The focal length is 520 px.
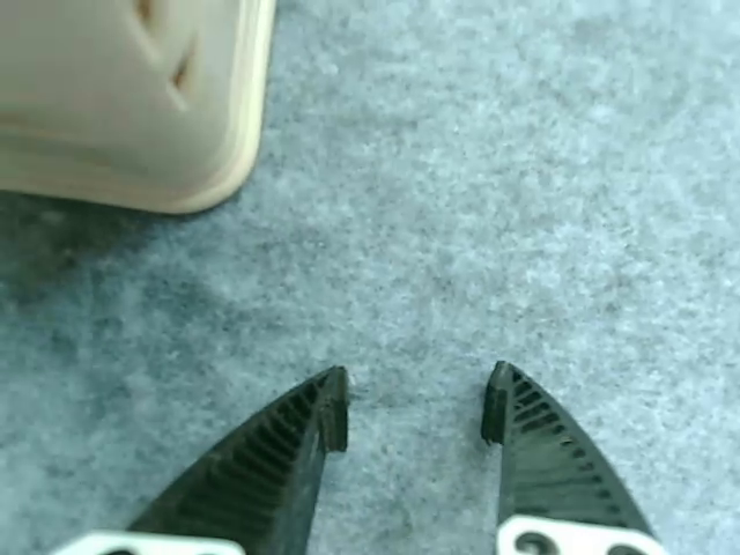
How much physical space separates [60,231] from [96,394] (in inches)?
1.68

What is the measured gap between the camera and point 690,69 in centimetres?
14.7

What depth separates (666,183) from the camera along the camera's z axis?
5.71 inches

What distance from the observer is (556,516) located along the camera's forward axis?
0.275 ft

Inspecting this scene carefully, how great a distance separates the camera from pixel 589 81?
0.145 m

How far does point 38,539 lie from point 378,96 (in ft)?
0.471

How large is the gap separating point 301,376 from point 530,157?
85 mm

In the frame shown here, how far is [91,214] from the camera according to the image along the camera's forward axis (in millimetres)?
136

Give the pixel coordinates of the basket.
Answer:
[128,104]

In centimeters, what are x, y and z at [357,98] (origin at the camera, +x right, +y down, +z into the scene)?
(-0.8, -4.8, 14.1)

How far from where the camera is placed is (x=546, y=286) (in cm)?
14.1

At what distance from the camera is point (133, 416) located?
5.28 inches

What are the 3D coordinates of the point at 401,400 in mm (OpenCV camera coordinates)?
(4, 32, 138)

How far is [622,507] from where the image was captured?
8.5cm
